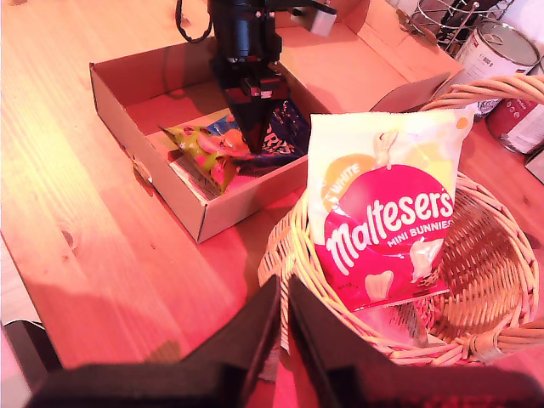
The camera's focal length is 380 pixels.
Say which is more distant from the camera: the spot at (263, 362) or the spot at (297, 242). The spot at (297, 242)
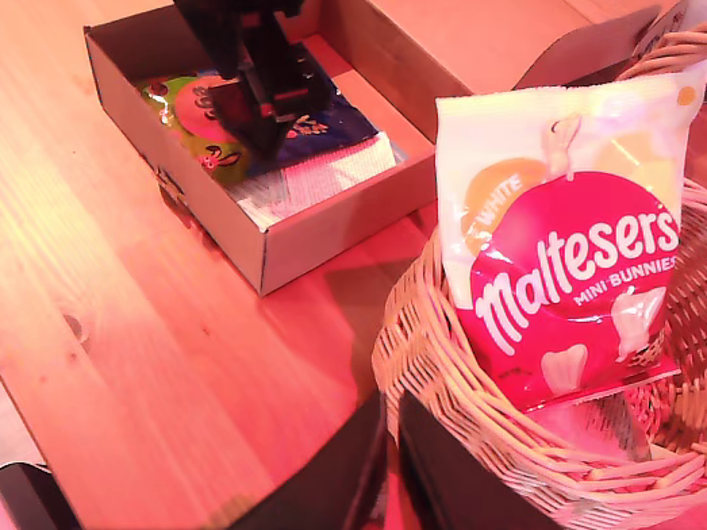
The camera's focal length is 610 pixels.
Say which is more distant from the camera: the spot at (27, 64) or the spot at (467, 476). The spot at (27, 64)
